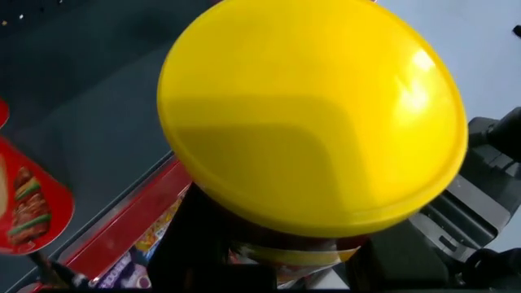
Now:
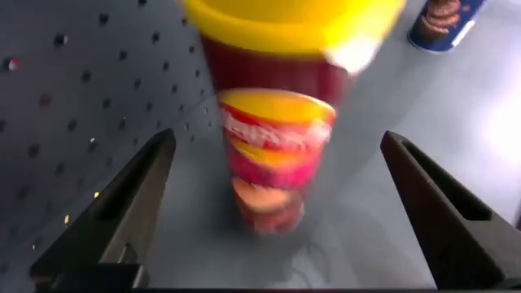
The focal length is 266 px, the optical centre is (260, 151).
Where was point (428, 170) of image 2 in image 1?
on the gripper
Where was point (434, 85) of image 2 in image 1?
out of view
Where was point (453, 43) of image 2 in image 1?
out of view
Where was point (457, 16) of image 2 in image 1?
out of view
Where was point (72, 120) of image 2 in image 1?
out of view
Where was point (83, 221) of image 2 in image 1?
on the gripper
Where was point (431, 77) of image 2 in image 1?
out of view
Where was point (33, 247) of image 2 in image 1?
out of view
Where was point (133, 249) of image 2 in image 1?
on the gripper
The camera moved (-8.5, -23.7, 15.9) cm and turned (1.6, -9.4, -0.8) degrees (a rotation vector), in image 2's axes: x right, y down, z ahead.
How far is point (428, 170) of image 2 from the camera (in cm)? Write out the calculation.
In image 1: it moves with the camera, so can't triangulate
Depth ~ 10.0 cm
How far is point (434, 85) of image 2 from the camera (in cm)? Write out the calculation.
In image 1: out of view, so can't triangulate
Depth ~ 33.1 cm
